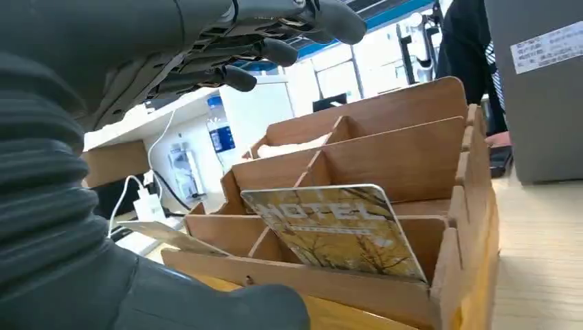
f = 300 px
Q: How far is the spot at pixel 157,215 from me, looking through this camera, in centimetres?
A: around 51.3 cm
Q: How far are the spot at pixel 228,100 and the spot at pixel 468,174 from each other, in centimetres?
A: around 46.7 cm
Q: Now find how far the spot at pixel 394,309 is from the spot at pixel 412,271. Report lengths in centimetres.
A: around 1.7 cm
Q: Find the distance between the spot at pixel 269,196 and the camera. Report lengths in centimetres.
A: around 10.0 cm
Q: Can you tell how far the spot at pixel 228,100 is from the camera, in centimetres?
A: around 54.3 cm
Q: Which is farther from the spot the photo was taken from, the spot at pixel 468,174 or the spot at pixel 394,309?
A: the spot at pixel 468,174
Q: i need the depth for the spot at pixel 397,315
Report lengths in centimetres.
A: around 10.7 cm
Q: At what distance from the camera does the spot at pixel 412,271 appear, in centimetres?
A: around 10.1 cm
